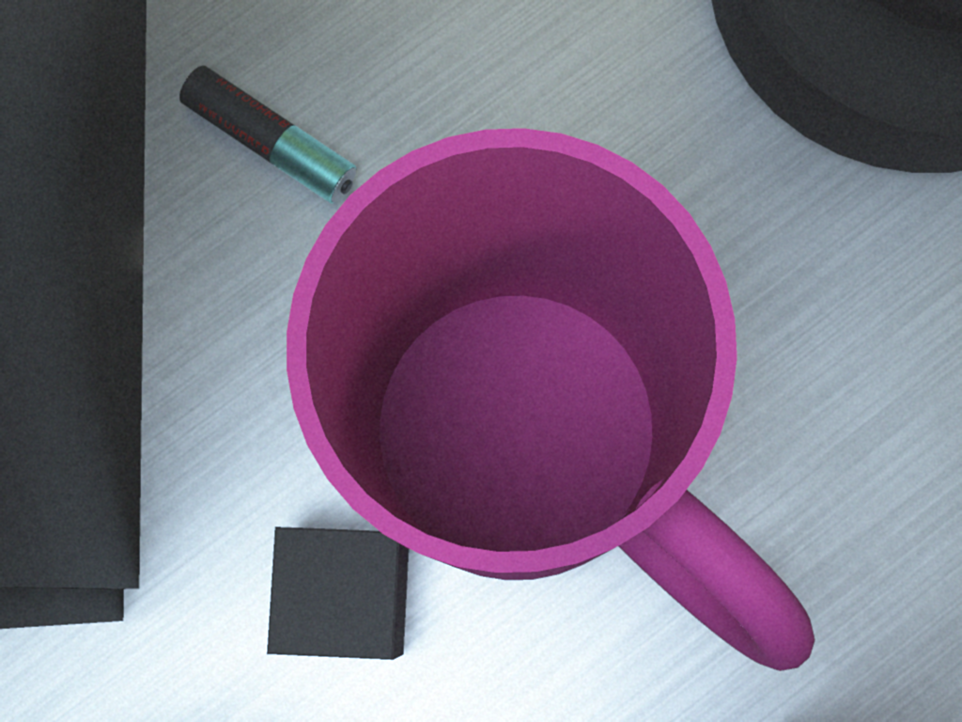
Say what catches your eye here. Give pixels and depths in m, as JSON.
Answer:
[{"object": "battery", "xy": [268, 133], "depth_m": 0.328}]

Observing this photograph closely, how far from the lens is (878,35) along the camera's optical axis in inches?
11.87

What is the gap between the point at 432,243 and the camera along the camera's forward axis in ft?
0.86

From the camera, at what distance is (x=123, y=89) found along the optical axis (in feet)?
1.06

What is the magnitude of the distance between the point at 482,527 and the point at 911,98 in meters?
0.13

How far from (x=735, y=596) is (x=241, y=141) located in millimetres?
169

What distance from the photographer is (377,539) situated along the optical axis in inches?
11.67

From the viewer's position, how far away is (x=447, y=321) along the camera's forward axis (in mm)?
326

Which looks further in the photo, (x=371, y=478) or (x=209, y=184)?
(x=209, y=184)

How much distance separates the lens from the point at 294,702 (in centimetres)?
31.7

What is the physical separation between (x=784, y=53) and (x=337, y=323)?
0.12 m

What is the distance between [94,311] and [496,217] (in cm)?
9.1

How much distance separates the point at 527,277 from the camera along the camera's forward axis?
30.7cm

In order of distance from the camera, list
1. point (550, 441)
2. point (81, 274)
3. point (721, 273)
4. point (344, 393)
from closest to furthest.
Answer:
point (721, 273), point (344, 393), point (81, 274), point (550, 441)

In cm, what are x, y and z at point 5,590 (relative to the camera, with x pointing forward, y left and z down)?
(24.9, 8.3, 4.0)

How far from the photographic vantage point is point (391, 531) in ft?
0.69

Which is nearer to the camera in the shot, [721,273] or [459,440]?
[721,273]

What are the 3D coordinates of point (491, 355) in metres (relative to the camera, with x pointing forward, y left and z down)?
(0.324, -0.002, -0.001)
